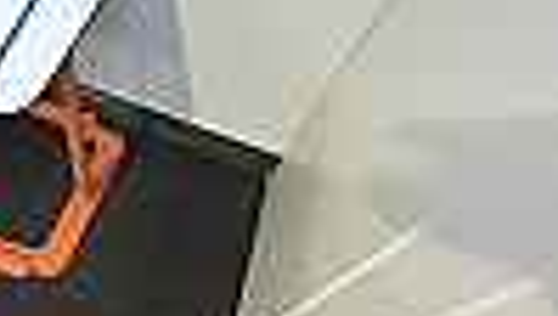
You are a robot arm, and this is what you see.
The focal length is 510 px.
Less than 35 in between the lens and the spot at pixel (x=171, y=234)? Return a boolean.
False
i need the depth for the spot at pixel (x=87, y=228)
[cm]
118.4 cm
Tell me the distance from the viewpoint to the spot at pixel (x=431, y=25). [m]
0.776 m
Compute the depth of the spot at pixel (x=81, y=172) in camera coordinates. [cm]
109.4 cm
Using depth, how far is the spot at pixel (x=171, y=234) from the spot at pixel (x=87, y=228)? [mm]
212 mm
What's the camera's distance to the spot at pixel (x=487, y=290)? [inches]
17.7 in
